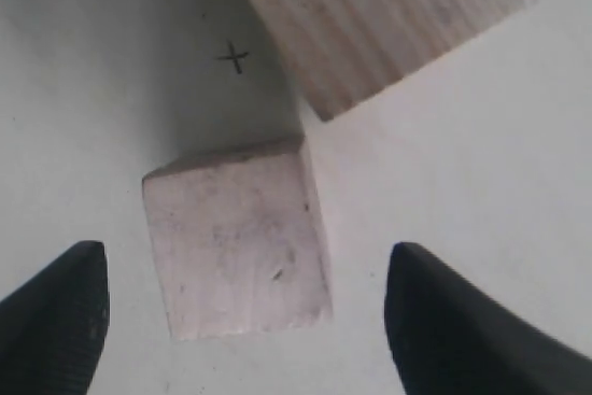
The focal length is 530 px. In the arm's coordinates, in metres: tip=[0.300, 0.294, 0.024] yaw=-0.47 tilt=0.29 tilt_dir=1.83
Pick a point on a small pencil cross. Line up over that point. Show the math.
Small pencil cross: pixel (235, 57)
Spot straight below the gripper: (245, 271)
Gap right in the image: about -0.012 m
Gap up in the image: about 0.049 m
Image right, in the arm's axes = (cos(yaw), sin(yaw)) = (cos(-0.47), sin(-0.47)) = (0.892, -0.453)
Image up, in the arm's axes = (-sin(yaw), cos(yaw)) = (0.453, 0.892)
Move = gap right * image right + gap up * image up = -0.012 * (0.892, -0.453) + 0.049 * (0.453, 0.892) = (0.011, 0.049) m
New position = tip + move = (0.300, 0.294) + (0.011, 0.049) = (0.311, 0.343) m
Distance to move = sqrt(0.011^2 + 0.049^2) = 0.050 m
Lined up already (within 0.02 m)? 0.050 >= 0.02, so no
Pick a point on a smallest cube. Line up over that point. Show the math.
Smallest cube: pixel (237, 241)
Spot straight below the gripper: (245, 271)
Gap right in the image: about -0.002 m
Gap up in the image: about 0.007 m
Image right, in the arm's axes = (cos(yaw), sin(yaw)) = (cos(-0.47), sin(-0.47)) = (0.892, -0.453)
Image up, in the arm's axes = (-sin(yaw), cos(yaw)) = (0.453, 0.892)
Move = gap right * image right + gap up * image up = -0.002 * (0.892, -0.453) + 0.007 * (0.453, 0.892) = (0.001, 0.007) m
New position = tip + move = (0.300, 0.294) + (0.001, 0.007) = (0.301, 0.301) m
Distance to move = sqrt(0.001^2 + 0.007^2) = 0.007 m
Lined up already (within 0.02 m)? 0.007 < 0.02, so yes
